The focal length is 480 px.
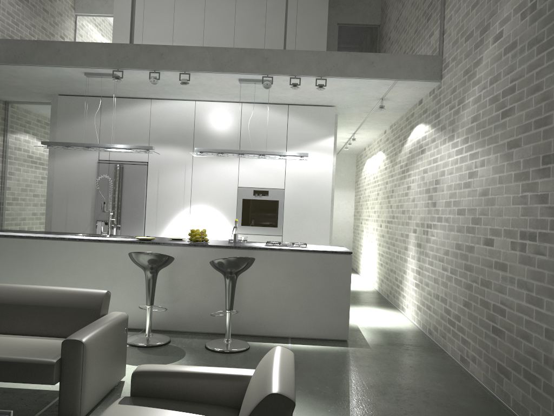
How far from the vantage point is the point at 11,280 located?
534cm

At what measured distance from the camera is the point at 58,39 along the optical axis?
31.5 ft

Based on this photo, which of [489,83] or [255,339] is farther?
[255,339]

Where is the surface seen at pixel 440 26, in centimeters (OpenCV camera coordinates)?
(193, -214, 566)

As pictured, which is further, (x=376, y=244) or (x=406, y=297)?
(x=376, y=244)

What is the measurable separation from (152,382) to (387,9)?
879cm

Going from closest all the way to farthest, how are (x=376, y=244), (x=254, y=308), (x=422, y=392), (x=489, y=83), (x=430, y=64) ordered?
(x=422, y=392), (x=489, y=83), (x=254, y=308), (x=430, y=64), (x=376, y=244)

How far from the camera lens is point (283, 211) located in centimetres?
717

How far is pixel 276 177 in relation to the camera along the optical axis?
7174 millimetres

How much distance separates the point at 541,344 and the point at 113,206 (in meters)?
5.87

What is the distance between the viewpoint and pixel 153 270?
4.80 m

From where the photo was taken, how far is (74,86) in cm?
677

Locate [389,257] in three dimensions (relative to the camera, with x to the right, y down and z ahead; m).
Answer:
(1.89, 0.83, 8.08)

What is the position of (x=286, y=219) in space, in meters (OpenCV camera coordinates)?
(0.14, 0.17, 7.16)

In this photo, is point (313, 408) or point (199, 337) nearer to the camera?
point (313, 408)

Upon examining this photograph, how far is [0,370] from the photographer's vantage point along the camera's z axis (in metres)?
2.91

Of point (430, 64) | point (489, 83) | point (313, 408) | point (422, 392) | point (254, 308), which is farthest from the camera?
point (430, 64)

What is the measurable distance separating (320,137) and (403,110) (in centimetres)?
134

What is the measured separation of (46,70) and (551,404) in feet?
20.4

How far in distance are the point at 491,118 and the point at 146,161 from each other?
16.1ft

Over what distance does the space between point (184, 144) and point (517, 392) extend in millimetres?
5385

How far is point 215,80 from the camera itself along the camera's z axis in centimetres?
610

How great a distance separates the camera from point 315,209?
282 inches
